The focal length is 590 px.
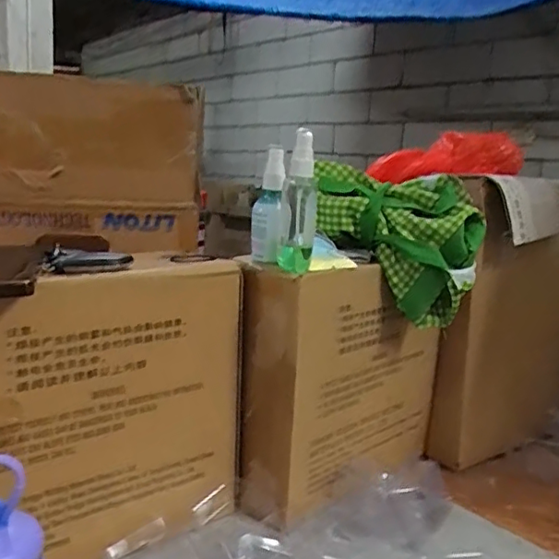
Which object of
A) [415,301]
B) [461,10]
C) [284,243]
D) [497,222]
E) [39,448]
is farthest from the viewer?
[461,10]

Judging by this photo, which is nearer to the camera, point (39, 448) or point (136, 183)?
point (39, 448)

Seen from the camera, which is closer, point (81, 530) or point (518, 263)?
point (81, 530)

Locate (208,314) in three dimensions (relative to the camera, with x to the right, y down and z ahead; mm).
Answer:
(-69, 34, 579)

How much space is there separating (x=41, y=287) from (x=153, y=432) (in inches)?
7.19

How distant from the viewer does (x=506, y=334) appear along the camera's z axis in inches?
32.75

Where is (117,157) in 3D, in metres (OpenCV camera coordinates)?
(-0.210, -0.159, 0.767)

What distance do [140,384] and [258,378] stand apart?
130 mm

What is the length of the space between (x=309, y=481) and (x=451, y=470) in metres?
0.249

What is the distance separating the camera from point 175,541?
23.84 inches

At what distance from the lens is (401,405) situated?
74.5 centimetres

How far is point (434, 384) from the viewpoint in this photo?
2.572ft

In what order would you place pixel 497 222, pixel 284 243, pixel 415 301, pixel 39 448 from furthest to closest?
pixel 497 222, pixel 415 301, pixel 284 243, pixel 39 448

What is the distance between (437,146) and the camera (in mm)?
822

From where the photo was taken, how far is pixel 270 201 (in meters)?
0.619

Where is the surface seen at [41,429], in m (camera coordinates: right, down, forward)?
(-0.201, 0.126, 0.498)

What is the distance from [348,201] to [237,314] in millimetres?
190

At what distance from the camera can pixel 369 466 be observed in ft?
2.320

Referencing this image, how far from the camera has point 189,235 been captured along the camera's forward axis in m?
0.791

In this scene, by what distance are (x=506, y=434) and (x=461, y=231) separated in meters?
0.374

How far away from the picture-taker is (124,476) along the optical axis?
1.833 feet

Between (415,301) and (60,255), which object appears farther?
(415,301)

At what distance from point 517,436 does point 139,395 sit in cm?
58.2
